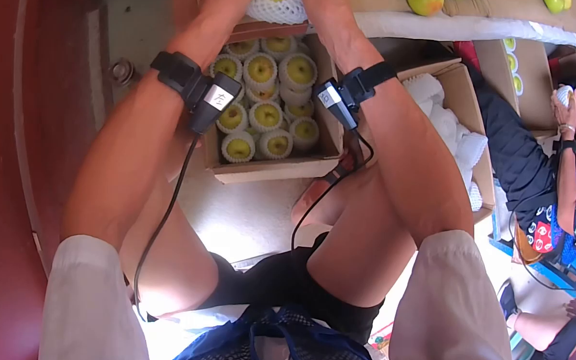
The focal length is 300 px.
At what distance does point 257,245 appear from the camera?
2.711 ft

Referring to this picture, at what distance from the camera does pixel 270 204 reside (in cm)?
82.4

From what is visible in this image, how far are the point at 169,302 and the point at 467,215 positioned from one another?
0.41 meters

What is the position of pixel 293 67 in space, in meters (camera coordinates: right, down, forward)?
(0.015, -0.253, 0.639)

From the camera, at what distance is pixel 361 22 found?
39.1 cm

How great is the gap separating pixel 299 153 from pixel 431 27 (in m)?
0.42

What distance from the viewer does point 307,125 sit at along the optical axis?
0.72 metres

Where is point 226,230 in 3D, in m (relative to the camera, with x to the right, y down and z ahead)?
(-0.171, 0.144, 0.811)

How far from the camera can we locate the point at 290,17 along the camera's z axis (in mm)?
337

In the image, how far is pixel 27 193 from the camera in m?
0.36

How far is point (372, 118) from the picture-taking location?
0.31 meters

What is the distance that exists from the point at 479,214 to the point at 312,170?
1.596ft

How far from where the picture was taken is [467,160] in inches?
24.94

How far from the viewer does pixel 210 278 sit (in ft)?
1.44

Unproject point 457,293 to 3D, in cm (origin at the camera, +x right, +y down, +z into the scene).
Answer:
(15.3, 10.2, 21.9)

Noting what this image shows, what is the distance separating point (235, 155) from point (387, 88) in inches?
18.24

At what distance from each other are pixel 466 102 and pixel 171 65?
69.1 cm
